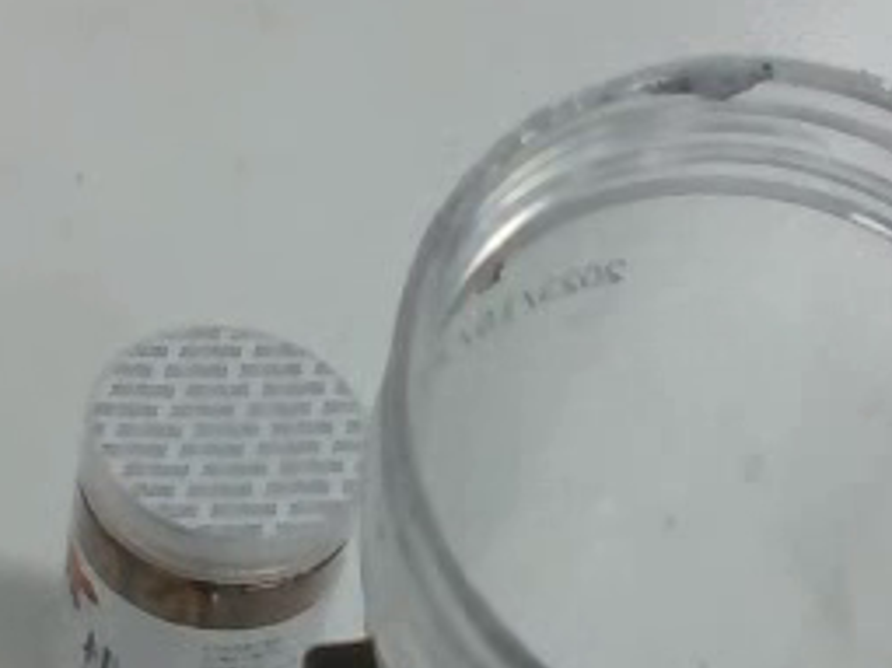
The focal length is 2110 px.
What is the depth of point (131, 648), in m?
0.472
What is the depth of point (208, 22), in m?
0.750
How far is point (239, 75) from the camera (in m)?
0.734
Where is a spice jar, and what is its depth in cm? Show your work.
Position in the image: (225, 431)
Edges: (69, 560), (325, 596)
Apparent size = √((325 − 69)² + (596 − 560)²) = 259 px
Real size ≈ 5.8 cm
Distance = focal length × real size / apparent size = 2110 × 5.8 / 259 = 47.3 cm
